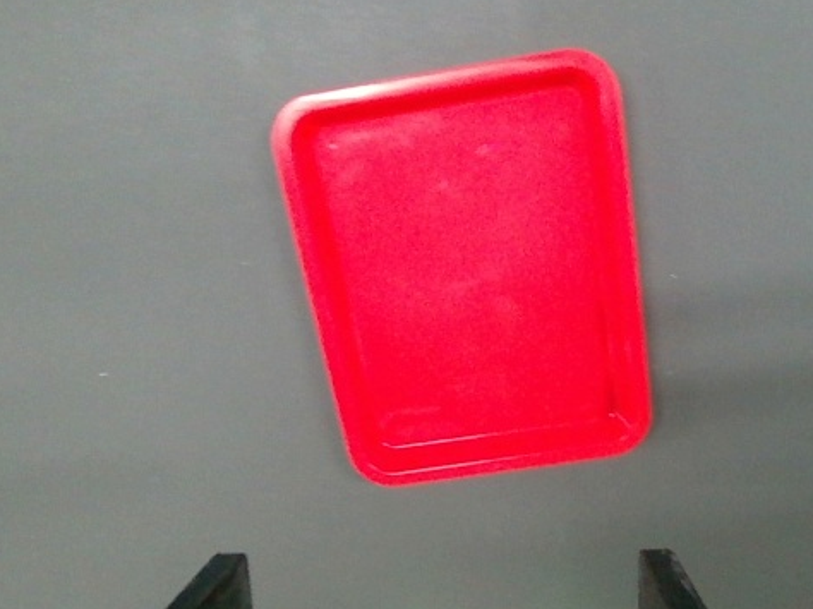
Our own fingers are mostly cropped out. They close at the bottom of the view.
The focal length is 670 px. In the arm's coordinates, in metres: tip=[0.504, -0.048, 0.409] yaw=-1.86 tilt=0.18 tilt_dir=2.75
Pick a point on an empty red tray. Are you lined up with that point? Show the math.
Empty red tray: pixel (465, 268)
Going straight down, the gripper lands at: (485, 285)
Error right in the image ≈ -0.017 m
Error up in the image ≈ 0.014 m
Image right, in the arm's axes = (cos(yaw), sin(yaw)) = (cos(-1.86), sin(-1.86)) = (-0.285, -0.958)
Image up, in the arm's axes = (-sin(yaw), cos(yaw)) = (0.958, -0.285)
Move = error right * image right + error up * image up = -0.017 * (-0.285, -0.958) + 0.014 * (0.958, -0.285) = (0.018, 0.012) m
New position = tip + move = (0.504, -0.048) + (0.018, 0.012) = (0.522, -0.036) m
Length of the move = sqrt(0.018^2 + 0.012^2) = 0.022 m
Lined up (within 0.02 m)? 0.022 >= 0.02, so no
